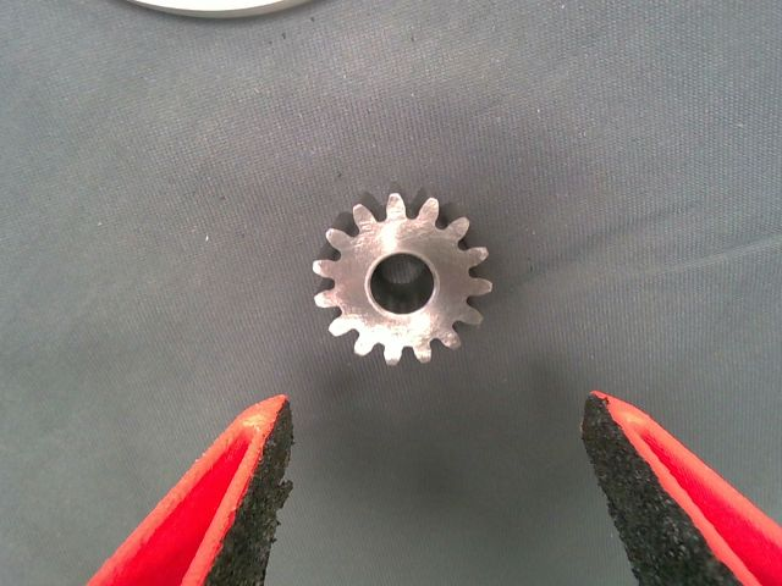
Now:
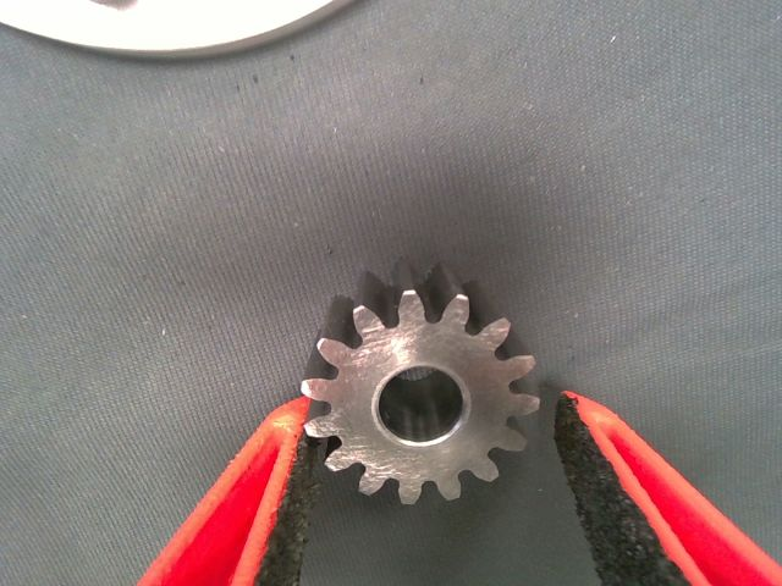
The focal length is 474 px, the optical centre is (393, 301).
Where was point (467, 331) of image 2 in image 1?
[437, 226]
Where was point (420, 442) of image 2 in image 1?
[401, 314]
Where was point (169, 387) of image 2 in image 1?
[210, 283]
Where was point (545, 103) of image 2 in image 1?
[508, 58]
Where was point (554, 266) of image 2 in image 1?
[515, 191]
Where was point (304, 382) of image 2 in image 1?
[316, 264]
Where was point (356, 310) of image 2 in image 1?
[355, 208]
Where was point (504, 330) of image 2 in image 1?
[464, 226]
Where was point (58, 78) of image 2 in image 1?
[134, 33]
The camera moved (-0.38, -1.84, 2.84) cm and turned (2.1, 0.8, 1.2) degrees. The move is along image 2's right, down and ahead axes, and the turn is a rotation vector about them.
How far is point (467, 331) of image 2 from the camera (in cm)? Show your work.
In image 1: (437, 226)
Lens distortion: small
Without the rotation = (437, 226) rotated by (-2.1, -0.8, -1.2) degrees = (429, 243)
Shift in y = 243 - 331 = -88 px
Pixels from centre = 243 - 301 = -58 px
Depth = (focal length * move down - pixels from centre * move ahead) / shift = (474 * (-1.84) - (-58) * 2.84) / (-88) = (-872.16 - (-164.72)) / (-88) = -707.44 / (-88) = 8.0 cm
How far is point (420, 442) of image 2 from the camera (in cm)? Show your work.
In image 1: (401, 314)
Lens distortion: small
Without the rotation = (401, 314) rotated by (-2.1, -0.8, -1.2) degrees = (395, 331)
Shift in y = 331 - 442 = -111 px
Pixels from centre = 331 - 301 = 30 px
Depth = (focal length * move down - pixels from centre * move ahead) / shift = (474 * (-1.84) - 30 * 2.84) / (-111) = (-872.16 - 85.2) / (-111) = -957.36 / (-111) = 8.6 cm
